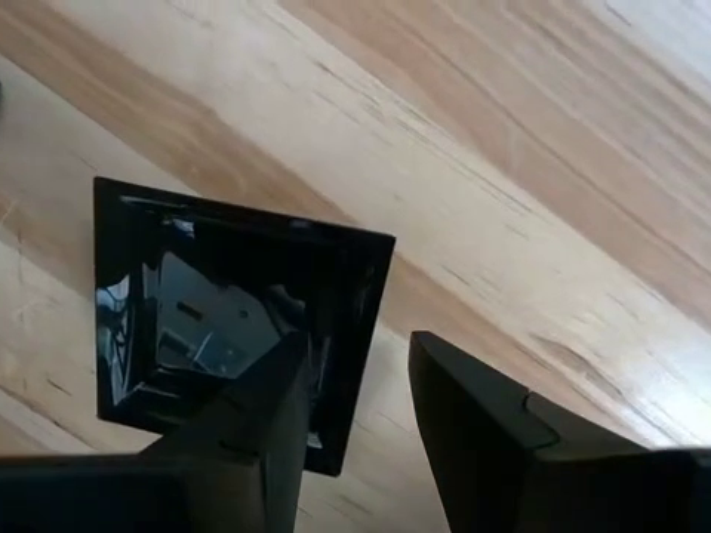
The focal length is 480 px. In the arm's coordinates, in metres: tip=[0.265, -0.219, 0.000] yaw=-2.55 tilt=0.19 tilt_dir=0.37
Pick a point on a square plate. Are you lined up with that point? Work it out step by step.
Square plate: at (225, 320)
Going straight down, the gripper lands at: (370, 334)
Offset right in the picture ≈ -0.036 m
Offset up in the picture ≈ 0.002 m
Picture right, in the arm's axes = (cos(yaw), sin(yaw)) = (cos(-2.55), sin(-2.55)) = (-0.830, -0.558)
Picture up, in the arm's axes = (-sin(yaw), cos(yaw)) = (0.558, -0.830)
Move = offset right × picture right + offset up × picture up = -0.036 × (-0.830, -0.558) + 0.002 × (0.558, -0.830) = (0.031, 0.018) m
Goal = tip + move = (0.265, -0.219) + (0.031, 0.018) = (0.296, -0.201) m
Length of the move = √(0.031² + 0.018²) = 0.036 m
Lined up (within 0.02 m)? 0.036 ≥ 0.02, so no
